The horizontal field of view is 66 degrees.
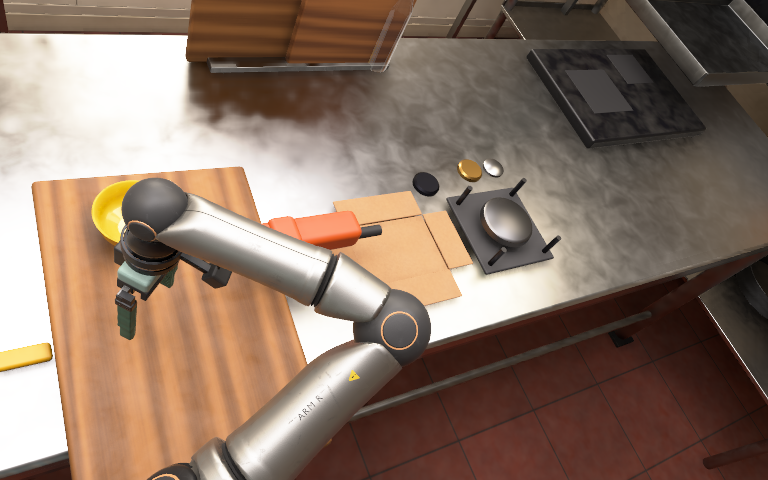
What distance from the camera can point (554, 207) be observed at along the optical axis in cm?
137.8

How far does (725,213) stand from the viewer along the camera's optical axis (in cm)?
161.7

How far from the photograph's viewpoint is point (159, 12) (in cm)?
239.3

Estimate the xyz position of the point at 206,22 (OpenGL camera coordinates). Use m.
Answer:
(-0.343, 0.421, -1.145)

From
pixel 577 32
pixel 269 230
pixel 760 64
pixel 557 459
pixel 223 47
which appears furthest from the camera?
pixel 577 32

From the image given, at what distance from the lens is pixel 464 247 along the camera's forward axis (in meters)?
1.196

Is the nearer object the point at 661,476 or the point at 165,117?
the point at 165,117

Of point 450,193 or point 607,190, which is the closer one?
point 450,193

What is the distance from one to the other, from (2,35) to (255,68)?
46.0cm

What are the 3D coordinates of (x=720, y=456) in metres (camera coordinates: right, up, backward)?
(1.259, -0.810, -2.215)

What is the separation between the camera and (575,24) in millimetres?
2951

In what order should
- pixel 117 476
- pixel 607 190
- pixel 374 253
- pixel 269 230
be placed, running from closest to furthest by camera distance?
pixel 269 230 < pixel 117 476 < pixel 374 253 < pixel 607 190

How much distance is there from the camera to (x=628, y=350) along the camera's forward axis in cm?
245.4

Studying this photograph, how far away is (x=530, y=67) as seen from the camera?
166.1 cm

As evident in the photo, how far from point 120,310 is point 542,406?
1.777 metres

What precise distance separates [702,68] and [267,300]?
1342mm

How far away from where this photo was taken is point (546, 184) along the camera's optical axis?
4.633 ft

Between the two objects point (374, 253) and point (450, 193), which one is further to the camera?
point (450, 193)

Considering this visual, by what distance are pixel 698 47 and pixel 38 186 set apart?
175.9cm

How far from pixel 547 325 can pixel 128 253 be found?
1984 millimetres

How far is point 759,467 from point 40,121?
2729 mm

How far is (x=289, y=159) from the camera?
1.171 meters

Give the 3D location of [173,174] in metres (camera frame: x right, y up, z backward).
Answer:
(-0.363, 0.113, -1.022)
